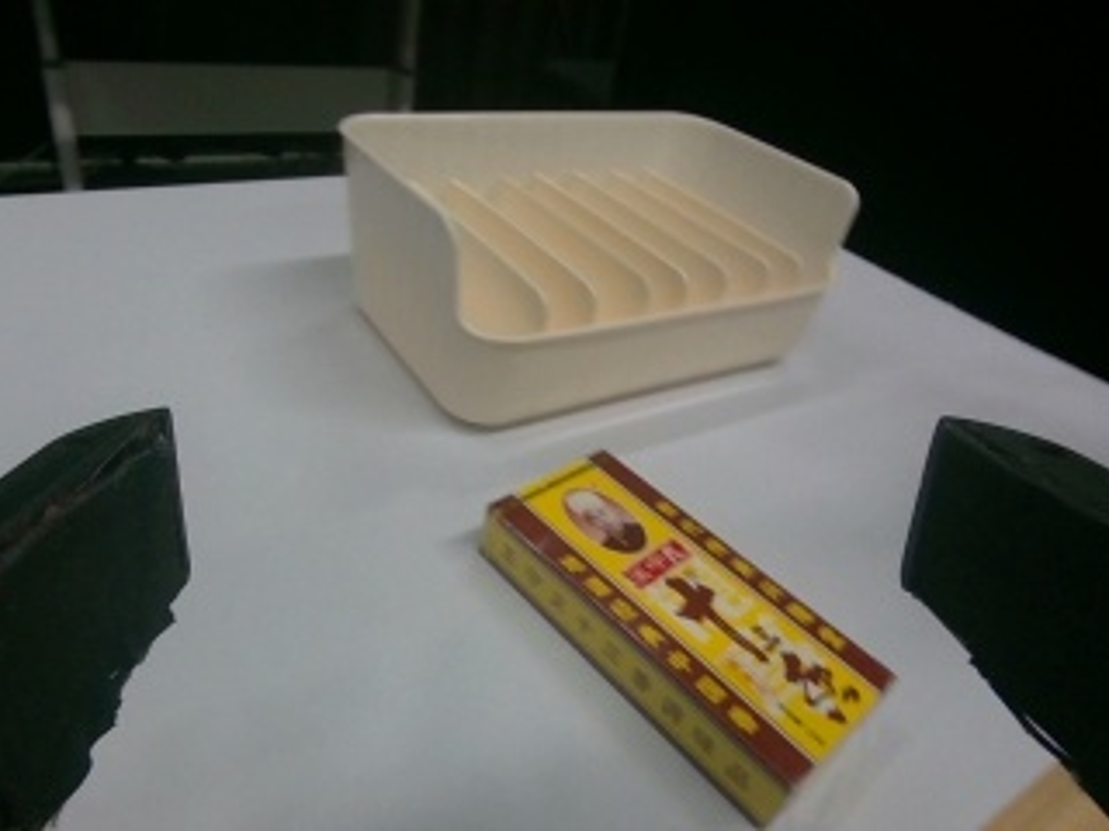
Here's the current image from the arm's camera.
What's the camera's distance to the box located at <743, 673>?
21.1 cm
